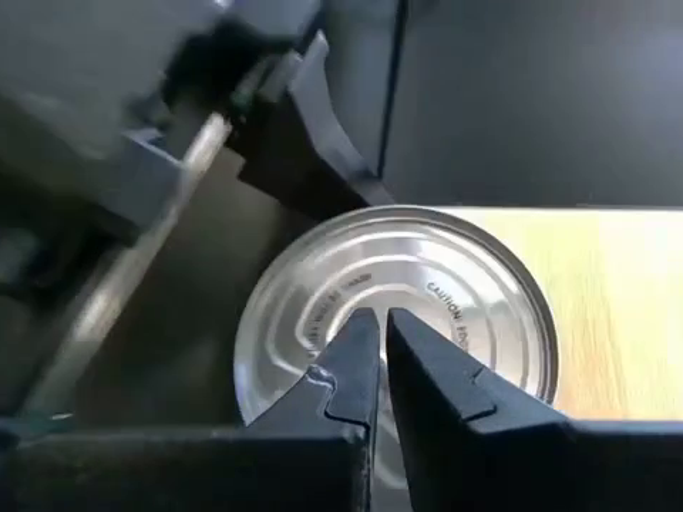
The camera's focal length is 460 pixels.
The distance between the camera and pixel [262, 76] comes out to 14 cm.
Pixel [97, 305] and pixel [463, 396] sit about 10 cm from each other.
Pixel [244, 202] appears at a camera distance of 24 cm.
Of pixel [390, 272] and pixel [537, 137], the one with the larger depth is pixel [537, 137].
The estimated depth of pixel [97, 305] from the camera is 12 cm.
The range from the camera to pixel [463, 396] is 6 cm.
Measured in 3D, the distance from pixel [262, 76] to pixel [591, 316] is 15 cm.
Relative to the camera, pixel [591, 316] sits at a depth of 19 cm.
